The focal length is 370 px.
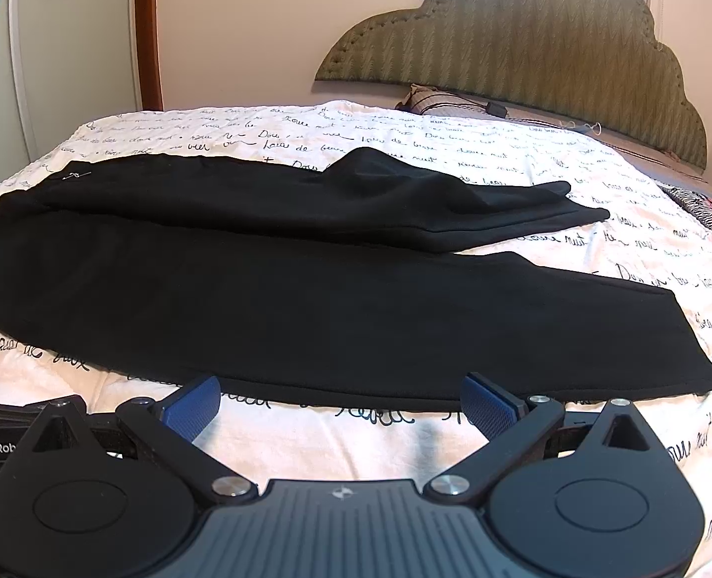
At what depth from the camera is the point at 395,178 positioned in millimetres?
350

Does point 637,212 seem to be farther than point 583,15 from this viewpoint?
No

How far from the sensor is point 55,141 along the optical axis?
2.681 feet

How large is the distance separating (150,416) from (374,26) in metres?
1.527

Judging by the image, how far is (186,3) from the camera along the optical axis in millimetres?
1116

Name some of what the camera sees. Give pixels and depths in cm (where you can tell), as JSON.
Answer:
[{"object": "green padded headboard", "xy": [521, 51], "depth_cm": 117.9}, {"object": "pillow", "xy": [436, 98], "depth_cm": 114.1}, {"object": "patterned cloth", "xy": [710, 215]}]

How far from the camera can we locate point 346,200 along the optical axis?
0.356 meters

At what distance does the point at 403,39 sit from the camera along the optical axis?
3.959ft

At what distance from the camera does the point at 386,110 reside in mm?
743

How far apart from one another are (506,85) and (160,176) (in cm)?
142.3

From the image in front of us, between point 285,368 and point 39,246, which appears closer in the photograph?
point 285,368

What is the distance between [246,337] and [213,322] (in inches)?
1.05

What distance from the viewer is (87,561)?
0.101 feet

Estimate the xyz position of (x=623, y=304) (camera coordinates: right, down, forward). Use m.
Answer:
(0.242, 0.013, 0.273)

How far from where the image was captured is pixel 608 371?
0.213 meters

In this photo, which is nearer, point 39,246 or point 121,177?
point 39,246

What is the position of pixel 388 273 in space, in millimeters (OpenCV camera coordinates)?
(25, -12, 280)

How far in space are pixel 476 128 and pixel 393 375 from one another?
66.0 centimetres
